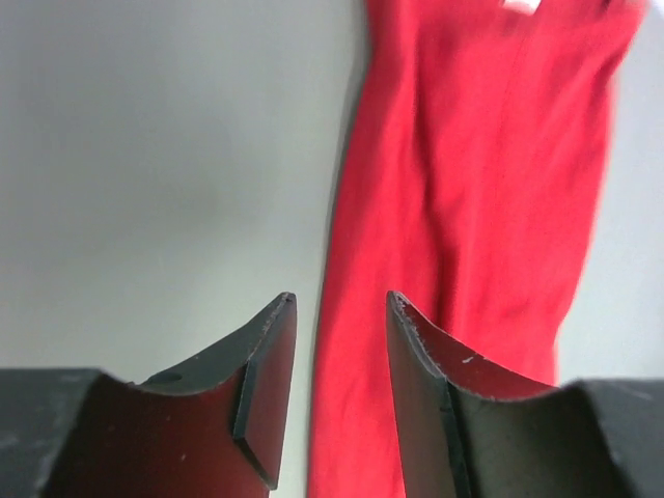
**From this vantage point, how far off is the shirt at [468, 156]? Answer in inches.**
9.2 in

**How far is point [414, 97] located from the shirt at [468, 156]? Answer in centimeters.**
5.2 cm

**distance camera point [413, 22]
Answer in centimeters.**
19.5 cm

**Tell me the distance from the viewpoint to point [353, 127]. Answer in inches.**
7.7 in

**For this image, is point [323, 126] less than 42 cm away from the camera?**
Yes

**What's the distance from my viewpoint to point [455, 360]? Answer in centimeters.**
8.6 cm

